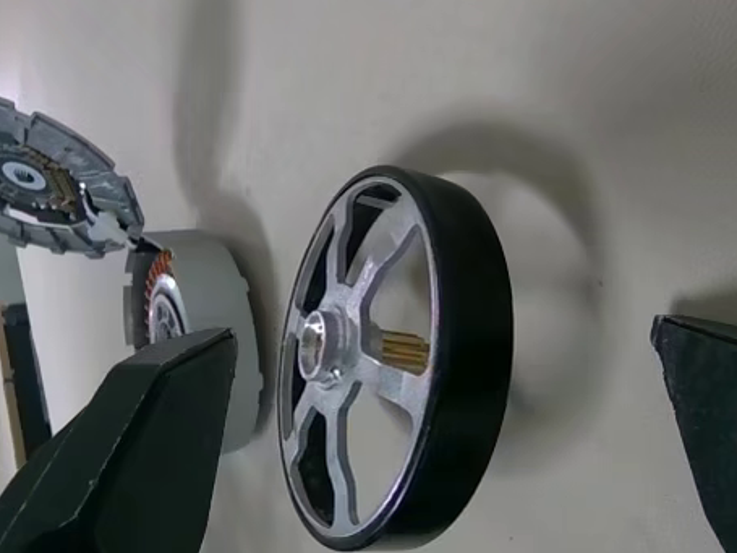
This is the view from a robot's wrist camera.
The image puts pixel (x=486, y=441) at a depth of 97 millimetres.
Depth comparison of pixel (x=374, y=104) and pixel (x=627, y=299): the farther is pixel (x=374, y=104).
Looking through the camera, pixel (x=349, y=479) is about 129 millimetres away.
Pixel (x=412, y=539) appears at a camera distance of 104 millimetres.
Along the camera's viewing axis, pixel (x=250, y=245) is 228 millimetres out.
Pixel (x=527, y=193) appears at a camera distance of 121 millimetres.
